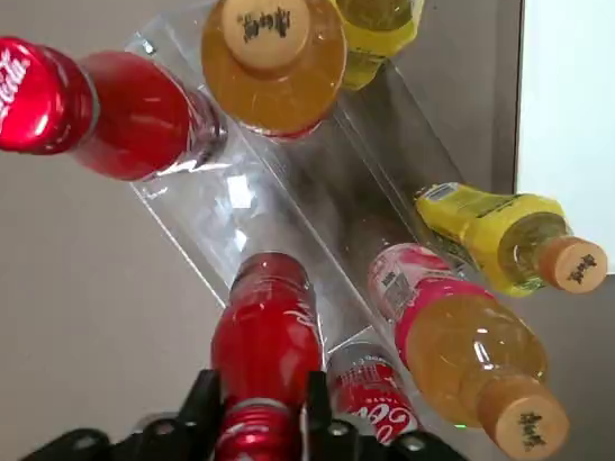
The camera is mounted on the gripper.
(1) Please tell me the depth of the point at (93, 250) as seen from the camera. [centimeters]
Solution: Depth: 44.9 cm.
(2) which one is more distant the point at (365, 102) or the point at (197, 240)
Solution: I'd go with the point at (365, 102).
(3) which is deeper the point at (252, 3) or the point at (482, 10)
Solution: The point at (482, 10) is further away.
(4) What is the Euclidean distance between the point at (197, 240) and the point at (96, 258), in centimeters?
Solution: It comes to 21.5 cm.
(5) How far off is the point at (516, 303) from the point at (93, 250), in centimeters?
Solution: Approximately 45.4 cm.
(6) How far is the point at (96, 258) from me, looking through this camera, in centimeters?
Solution: I'd say 45.1 cm.
(7) What is the depth value of the point at (516, 303), in centimeters?
Solution: Roughly 47.3 cm.
